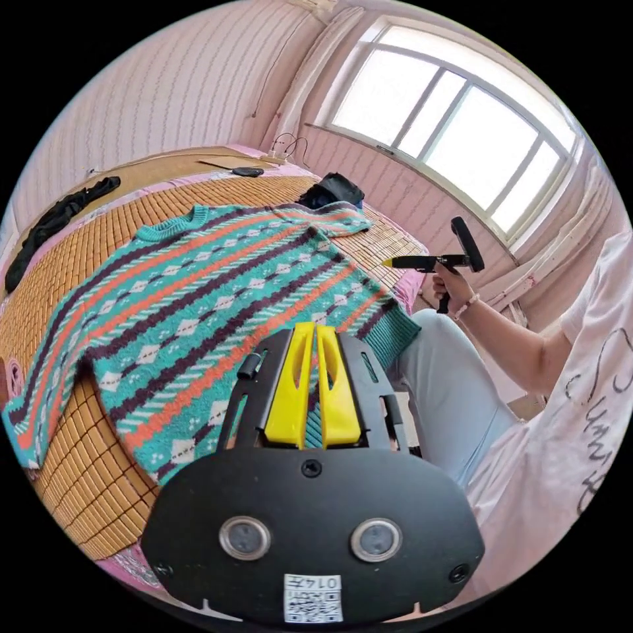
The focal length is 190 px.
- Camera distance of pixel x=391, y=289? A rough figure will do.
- That's 0.62 meters.
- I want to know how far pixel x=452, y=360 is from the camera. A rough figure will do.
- Depth: 0.37 meters.
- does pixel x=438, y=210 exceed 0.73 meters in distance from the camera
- Yes.
